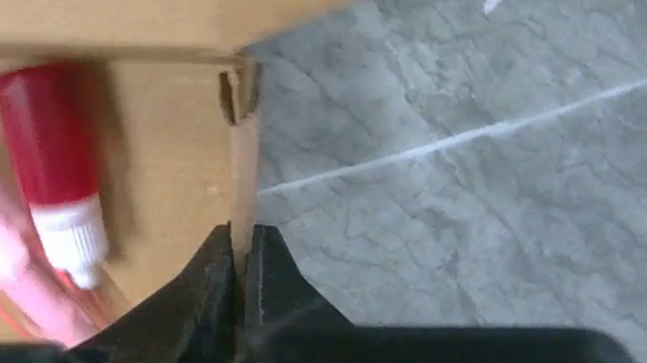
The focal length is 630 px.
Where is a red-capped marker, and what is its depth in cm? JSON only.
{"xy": [44, 155], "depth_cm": 15.6}
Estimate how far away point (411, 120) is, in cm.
17.0
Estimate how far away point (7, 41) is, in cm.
15.7
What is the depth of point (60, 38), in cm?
15.8
